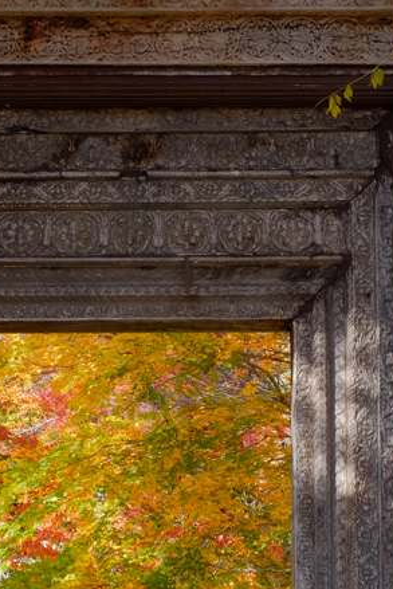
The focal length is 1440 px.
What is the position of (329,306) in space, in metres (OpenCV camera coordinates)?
(0.67, 0.06, 7.34)

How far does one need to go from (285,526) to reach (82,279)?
376 centimetres

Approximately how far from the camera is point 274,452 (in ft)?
34.3

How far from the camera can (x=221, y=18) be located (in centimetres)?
712

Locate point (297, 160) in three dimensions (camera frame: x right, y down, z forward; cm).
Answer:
(50, -66, 735)

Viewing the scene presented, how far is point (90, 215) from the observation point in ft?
24.0

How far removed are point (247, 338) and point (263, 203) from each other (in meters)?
3.69

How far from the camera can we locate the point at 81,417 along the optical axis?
11613 mm

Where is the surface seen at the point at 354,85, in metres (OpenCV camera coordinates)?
(0.77, -1.01, 7.22)

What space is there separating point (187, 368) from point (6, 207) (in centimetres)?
391

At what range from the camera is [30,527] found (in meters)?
11.7

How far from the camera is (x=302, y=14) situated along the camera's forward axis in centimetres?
711

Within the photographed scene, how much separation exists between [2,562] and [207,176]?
19.2 ft

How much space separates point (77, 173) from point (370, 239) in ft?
4.93

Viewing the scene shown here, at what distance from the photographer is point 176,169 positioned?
7299 millimetres

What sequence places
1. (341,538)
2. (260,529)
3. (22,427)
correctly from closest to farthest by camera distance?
1. (341,538)
2. (260,529)
3. (22,427)

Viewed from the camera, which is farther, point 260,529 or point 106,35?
point 260,529

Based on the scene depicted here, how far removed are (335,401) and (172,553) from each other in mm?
3998

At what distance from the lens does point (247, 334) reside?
1102 centimetres

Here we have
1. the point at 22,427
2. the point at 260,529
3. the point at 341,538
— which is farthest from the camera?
the point at 22,427

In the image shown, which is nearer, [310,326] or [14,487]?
[310,326]

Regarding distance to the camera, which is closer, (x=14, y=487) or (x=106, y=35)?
(x=106, y=35)

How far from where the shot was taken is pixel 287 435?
10571 millimetres
